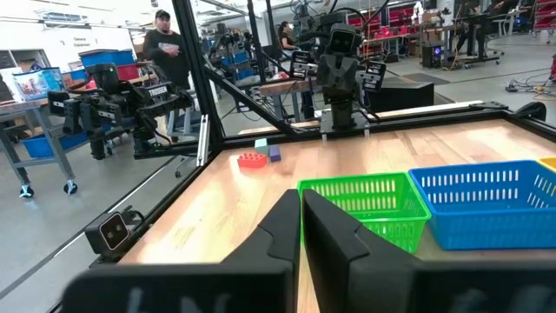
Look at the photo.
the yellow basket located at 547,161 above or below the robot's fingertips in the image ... Above.
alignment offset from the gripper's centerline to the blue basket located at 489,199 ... Right by 27.6 centimeters, down by 13.4 centimeters.
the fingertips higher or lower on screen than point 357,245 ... Higher.
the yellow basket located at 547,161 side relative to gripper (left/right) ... Right.
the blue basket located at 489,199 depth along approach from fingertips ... 23.5 centimeters.
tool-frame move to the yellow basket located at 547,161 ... Right by 32.9 centimeters, down by 7.5 centimeters, forward by 22.9 centimeters.
